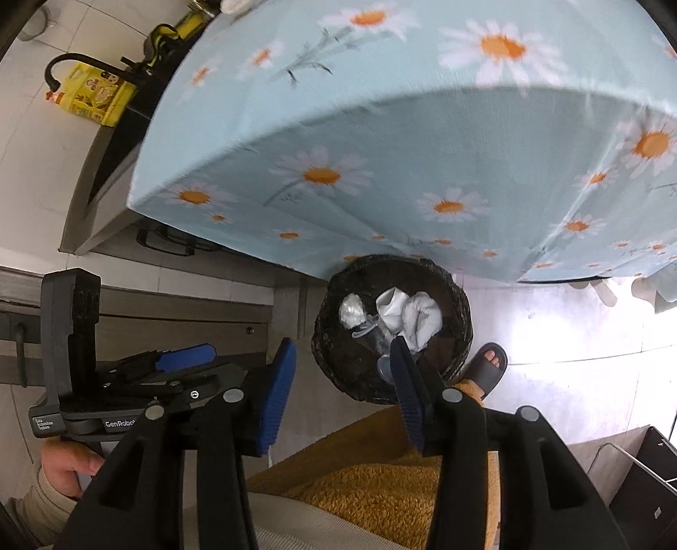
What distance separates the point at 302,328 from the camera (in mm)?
1080

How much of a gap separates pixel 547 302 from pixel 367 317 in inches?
26.76

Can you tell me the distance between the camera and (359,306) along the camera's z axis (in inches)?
19.33

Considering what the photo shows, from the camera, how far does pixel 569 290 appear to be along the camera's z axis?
0.669m

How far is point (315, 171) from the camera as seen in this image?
153 millimetres

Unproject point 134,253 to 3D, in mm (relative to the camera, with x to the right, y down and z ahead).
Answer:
(-549, -60, 577)

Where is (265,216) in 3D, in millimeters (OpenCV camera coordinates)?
(-67, -54, 238)

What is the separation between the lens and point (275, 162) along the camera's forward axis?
0.466 feet

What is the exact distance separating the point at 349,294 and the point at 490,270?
0.251 meters

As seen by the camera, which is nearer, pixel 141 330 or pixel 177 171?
pixel 177 171

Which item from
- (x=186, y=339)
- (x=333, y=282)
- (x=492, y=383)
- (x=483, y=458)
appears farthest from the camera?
(x=186, y=339)

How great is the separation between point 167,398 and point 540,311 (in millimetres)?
971

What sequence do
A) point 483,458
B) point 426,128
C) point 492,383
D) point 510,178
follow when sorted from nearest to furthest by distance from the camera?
1. point 483,458
2. point 426,128
3. point 510,178
4. point 492,383

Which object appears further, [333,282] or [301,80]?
[333,282]

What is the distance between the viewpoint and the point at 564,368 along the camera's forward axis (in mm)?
635

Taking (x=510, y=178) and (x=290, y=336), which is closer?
(x=510, y=178)

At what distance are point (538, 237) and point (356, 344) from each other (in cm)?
36.1

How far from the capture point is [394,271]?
45.3cm

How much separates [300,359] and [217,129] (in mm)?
1026

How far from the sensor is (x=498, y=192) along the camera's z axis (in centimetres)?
14.9

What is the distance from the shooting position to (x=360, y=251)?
39.1 cm

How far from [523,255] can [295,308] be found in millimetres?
936

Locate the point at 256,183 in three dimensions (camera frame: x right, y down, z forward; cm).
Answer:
(-5.5, -6.2, 16.9)
